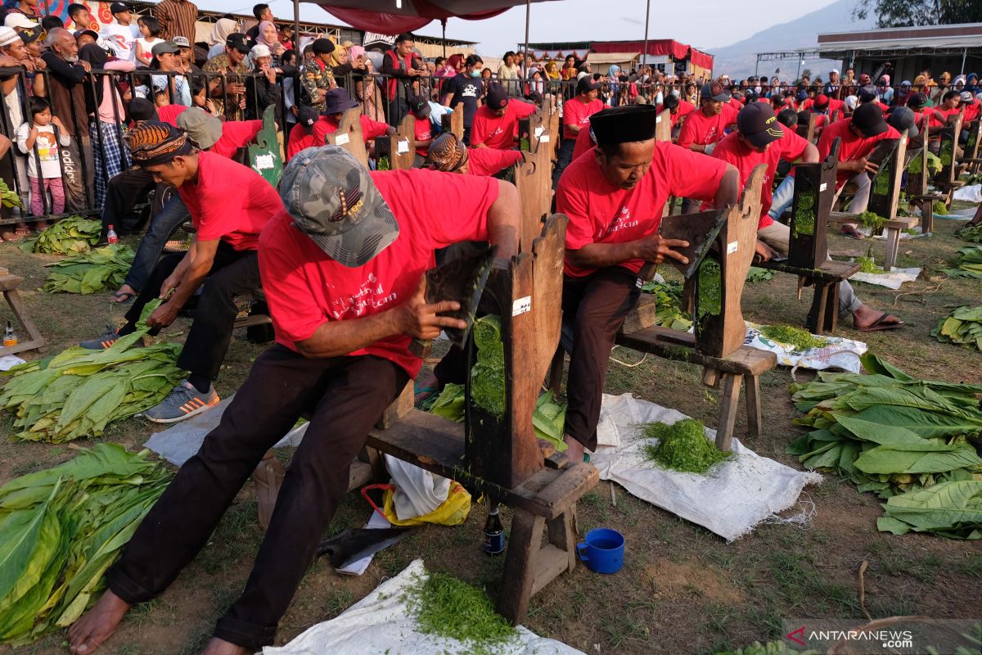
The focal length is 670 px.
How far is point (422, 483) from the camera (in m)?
3.055
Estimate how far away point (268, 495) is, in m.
2.965
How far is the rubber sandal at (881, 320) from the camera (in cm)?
558.6
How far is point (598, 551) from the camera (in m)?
2.807
